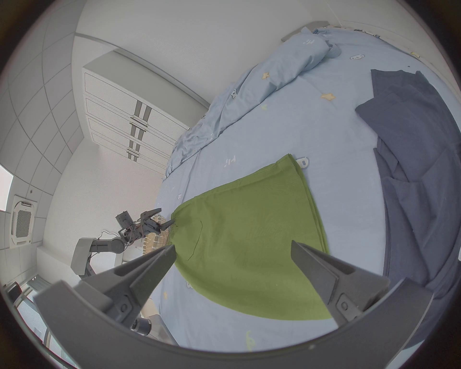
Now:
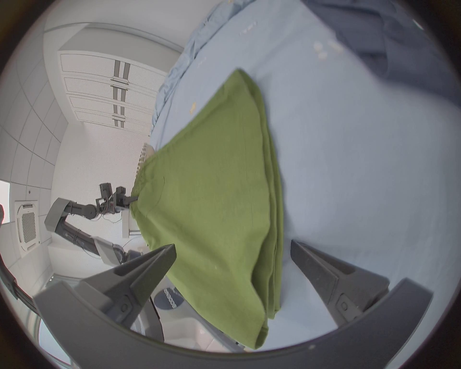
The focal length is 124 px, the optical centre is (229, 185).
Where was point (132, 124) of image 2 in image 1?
[146, 161]
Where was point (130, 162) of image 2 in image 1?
[137, 196]
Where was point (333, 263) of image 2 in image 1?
on the gripper
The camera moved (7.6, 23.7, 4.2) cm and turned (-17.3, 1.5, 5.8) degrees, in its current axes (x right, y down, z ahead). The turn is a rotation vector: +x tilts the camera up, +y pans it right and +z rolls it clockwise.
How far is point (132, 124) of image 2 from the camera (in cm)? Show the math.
Same point in image 1: (146, 161)
Lens distortion: too large to triangulate
Estimated depth ≈ 172.7 cm
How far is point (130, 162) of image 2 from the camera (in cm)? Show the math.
Same point in image 1: (137, 196)
Lens distortion: too large to triangulate
Estimated depth ≈ 229.6 cm
